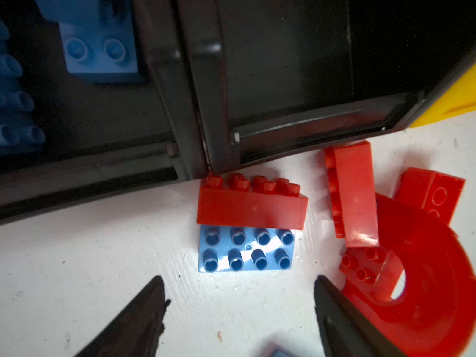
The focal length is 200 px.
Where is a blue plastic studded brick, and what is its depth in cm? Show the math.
Pixel: (234, 248)
Edges: (199, 248), (292, 252)
Apparent size = √((292 - 199)² + (252 - 248)²) = 93 px
Real size ≈ 6.2 cm
Depth = focal length × real size / apparent size = 200 × 6.2 / 93 = 13.3 cm
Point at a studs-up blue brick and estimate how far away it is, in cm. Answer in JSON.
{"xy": [95, 25], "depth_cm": 9.2}
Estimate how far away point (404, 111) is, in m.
0.109
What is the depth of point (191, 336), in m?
0.153
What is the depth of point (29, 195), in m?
0.088
